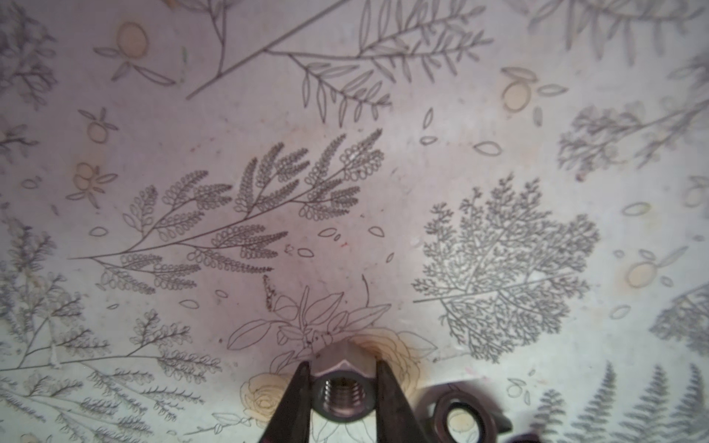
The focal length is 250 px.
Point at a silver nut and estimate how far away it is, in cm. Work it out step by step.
Pixel: (343, 356)
Edge pixels: (314, 358), (376, 360)
Size in pixels = √((376 − 314)² + (360 − 358)²) = 62 px
Actual size ≈ 2.3 cm
Distance from the camera = focal length × actual size / size in pixels = 250 × 2.3 / 62 = 9.3 cm
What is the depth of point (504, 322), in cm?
9.0
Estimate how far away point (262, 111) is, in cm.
7.3
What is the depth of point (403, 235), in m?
0.082
